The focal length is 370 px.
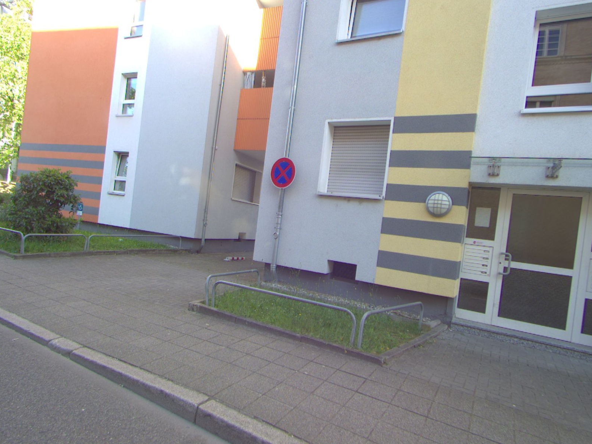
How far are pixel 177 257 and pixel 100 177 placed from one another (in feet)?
18.0

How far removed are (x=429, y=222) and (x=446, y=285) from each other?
39.0 inches

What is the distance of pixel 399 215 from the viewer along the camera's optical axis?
20.5 feet

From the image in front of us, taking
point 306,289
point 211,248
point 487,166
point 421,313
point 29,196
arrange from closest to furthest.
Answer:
point 487,166 < point 421,313 < point 306,289 < point 29,196 < point 211,248

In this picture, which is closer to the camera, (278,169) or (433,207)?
(433,207)

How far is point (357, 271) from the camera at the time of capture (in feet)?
22.3

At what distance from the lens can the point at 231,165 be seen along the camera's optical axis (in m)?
13.2

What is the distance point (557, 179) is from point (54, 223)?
414 inches

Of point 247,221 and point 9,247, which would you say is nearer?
point 9,247

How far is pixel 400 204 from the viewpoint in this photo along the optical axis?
6.24 meters

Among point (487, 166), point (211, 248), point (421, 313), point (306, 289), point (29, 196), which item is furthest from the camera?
point (211, 248)

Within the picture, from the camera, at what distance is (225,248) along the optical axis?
1374cm

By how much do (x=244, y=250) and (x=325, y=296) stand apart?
28.6 feet

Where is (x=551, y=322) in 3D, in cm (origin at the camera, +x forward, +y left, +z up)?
(552, -379, -144)

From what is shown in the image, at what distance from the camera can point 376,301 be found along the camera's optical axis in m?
6.31

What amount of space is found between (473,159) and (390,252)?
1894mm

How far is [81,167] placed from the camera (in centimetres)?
1407

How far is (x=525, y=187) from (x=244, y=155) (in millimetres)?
10061

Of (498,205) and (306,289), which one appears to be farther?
(306,289)

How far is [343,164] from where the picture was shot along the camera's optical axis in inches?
278

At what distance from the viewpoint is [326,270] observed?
678cm

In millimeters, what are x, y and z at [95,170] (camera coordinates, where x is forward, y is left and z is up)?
(13748, 7664, 1890)

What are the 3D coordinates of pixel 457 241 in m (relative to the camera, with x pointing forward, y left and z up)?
(5.76, -2.50, -0.29)
